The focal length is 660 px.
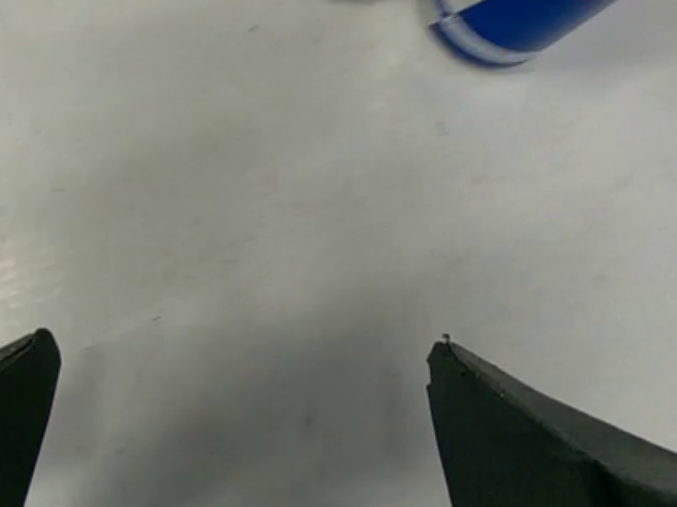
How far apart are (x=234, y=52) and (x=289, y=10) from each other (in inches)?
0.98

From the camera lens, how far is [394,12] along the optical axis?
234 millimetres

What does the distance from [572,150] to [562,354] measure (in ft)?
0.24

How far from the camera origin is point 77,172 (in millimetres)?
192

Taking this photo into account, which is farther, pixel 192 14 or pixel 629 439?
pixel 192 14

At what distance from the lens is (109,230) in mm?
193

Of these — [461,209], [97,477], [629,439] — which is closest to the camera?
[629,439]

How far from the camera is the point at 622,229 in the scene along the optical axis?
0.25m

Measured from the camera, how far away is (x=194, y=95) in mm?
207

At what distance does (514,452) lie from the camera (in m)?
0.10

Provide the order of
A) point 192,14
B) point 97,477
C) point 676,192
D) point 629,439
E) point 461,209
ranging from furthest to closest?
point 676,192, point 461,209, point 192,14, point 97,477, point 629,439

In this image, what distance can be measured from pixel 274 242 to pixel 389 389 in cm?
6.1

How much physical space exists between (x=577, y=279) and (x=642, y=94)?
7.9 cm

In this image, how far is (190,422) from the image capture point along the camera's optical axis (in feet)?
0.64

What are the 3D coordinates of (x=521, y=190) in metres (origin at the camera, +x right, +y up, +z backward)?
(0.064, 0.022, -0.241)

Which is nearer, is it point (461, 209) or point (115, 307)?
point (115, 307)

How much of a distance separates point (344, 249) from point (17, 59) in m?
0.12

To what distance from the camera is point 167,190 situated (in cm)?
20.0

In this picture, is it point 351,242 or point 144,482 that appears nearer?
point 144,482

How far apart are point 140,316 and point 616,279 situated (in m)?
0.17

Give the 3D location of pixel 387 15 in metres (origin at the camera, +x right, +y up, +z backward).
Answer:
(0.017, 0.083, -0.233)

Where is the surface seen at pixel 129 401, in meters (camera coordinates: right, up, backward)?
(-0.063, -0.044, -0.188)

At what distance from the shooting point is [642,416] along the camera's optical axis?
0.25 meters
